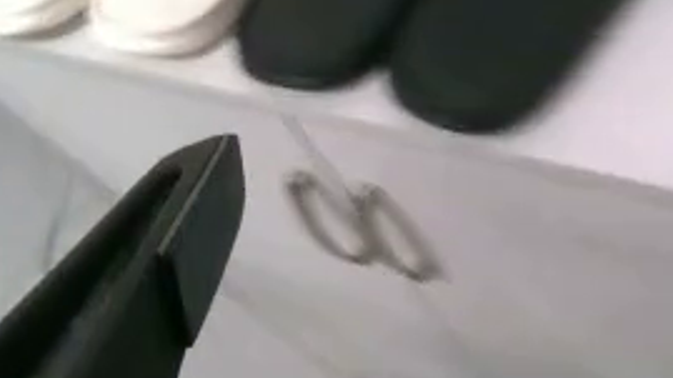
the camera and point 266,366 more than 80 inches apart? no
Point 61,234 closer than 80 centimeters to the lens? no
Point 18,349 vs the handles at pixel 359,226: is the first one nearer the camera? yes
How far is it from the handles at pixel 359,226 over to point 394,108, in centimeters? about 16 centimeters
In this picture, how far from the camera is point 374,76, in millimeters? about 371 millimeters
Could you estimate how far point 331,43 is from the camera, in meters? about 0.37 meters
